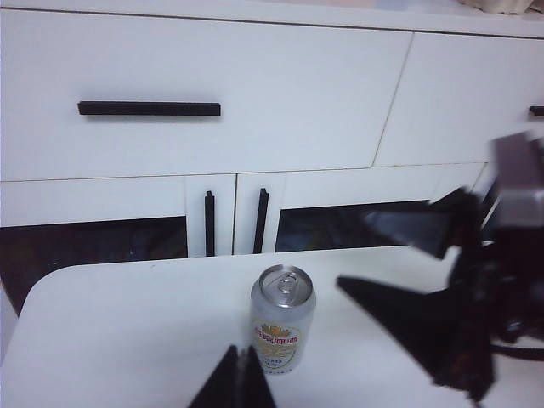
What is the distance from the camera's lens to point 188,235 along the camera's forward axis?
0.579m

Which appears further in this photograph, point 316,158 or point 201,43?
point 316,158

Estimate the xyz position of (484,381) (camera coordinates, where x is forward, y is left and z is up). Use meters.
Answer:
(0.209, -0.111, -0.095)

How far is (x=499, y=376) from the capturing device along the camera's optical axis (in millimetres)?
453

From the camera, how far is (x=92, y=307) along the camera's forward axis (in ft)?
1.540

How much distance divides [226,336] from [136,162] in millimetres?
239

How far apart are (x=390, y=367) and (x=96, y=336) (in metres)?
0.338

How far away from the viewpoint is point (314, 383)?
423 mm

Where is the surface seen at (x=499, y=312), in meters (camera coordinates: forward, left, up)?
(0.234, -0.133, -0.065)

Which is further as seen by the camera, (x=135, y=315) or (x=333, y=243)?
(x=333, y=243)

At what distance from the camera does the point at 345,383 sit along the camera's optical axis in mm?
427

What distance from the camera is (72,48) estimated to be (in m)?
0.387

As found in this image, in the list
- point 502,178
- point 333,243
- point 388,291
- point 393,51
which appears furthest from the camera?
point 333,243

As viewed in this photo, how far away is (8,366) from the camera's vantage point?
402mm

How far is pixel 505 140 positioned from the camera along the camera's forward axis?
219 mm

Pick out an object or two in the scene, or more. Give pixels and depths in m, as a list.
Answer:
- can (282, 318): 0.362 m
- table (128, 323): 0.458 m

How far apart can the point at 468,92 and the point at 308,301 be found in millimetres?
371

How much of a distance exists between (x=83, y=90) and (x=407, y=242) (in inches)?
14.31
